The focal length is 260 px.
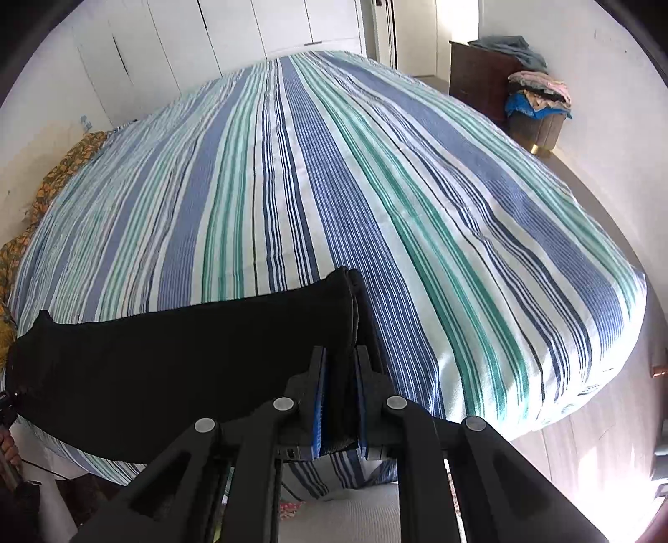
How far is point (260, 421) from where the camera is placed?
2.45 inches

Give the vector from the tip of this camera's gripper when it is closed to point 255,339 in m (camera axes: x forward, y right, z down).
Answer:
(0.025, -0.053, -0.003)

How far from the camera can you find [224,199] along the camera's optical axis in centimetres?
31.0

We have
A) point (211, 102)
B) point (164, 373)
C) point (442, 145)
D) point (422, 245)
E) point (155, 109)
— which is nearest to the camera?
point (164, 373)

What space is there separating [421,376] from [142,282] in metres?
0.324

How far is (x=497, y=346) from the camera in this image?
0.487ft

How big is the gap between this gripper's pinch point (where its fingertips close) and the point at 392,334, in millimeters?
58

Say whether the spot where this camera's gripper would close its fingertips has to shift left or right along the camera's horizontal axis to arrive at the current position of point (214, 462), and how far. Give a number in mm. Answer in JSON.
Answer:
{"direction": "left", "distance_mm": 33}

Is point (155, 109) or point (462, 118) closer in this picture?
point (462, 118)

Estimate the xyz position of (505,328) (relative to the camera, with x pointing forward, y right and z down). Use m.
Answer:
(0.155, 0.120, 0.030)

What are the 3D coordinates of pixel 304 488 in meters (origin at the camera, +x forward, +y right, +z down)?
(0.139, -0.024, 0.142)

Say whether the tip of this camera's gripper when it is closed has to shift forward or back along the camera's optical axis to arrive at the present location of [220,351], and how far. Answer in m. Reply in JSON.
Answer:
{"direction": "forward", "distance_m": 0.024}

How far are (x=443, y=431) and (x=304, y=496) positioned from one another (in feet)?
0.471

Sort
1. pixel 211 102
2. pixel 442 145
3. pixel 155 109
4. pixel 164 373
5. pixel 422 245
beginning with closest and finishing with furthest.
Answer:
pixel 164 373
pixel 422 245
pixel 442 145
pixel 211 102
pixel 155 109

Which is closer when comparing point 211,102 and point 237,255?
point 237,255

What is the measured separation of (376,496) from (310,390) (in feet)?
0.405

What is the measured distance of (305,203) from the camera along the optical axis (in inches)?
10.76

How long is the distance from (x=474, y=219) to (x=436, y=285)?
9.8 centimetres

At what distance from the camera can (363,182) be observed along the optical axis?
279 mm

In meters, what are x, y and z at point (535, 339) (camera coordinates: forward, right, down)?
(0.145, 0.144, 0.039)

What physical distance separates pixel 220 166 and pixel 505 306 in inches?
17.06

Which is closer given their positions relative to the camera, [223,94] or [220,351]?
[220,351]

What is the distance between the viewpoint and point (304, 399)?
75 millimetres

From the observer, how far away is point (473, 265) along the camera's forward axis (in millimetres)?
196

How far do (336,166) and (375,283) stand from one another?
18.3 cm

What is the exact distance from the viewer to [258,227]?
267 mm

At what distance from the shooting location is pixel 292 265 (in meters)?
0.232
